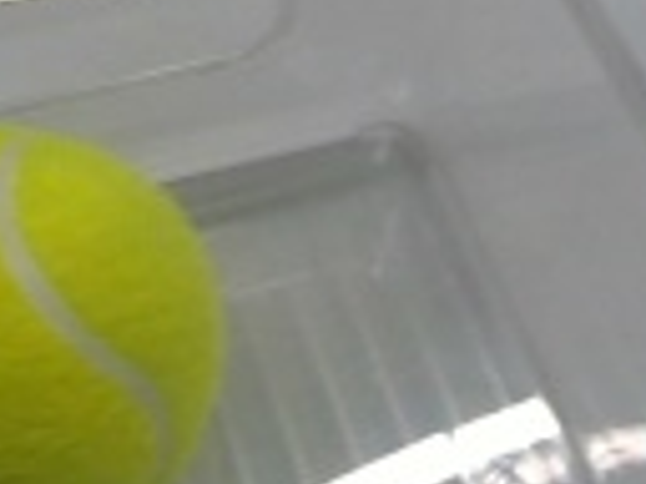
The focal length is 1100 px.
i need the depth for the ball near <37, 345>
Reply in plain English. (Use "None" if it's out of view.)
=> 15 cm from the camera.
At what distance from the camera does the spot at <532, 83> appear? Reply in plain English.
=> I'd say 24 cm.
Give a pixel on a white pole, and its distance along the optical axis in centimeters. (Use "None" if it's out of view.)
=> None
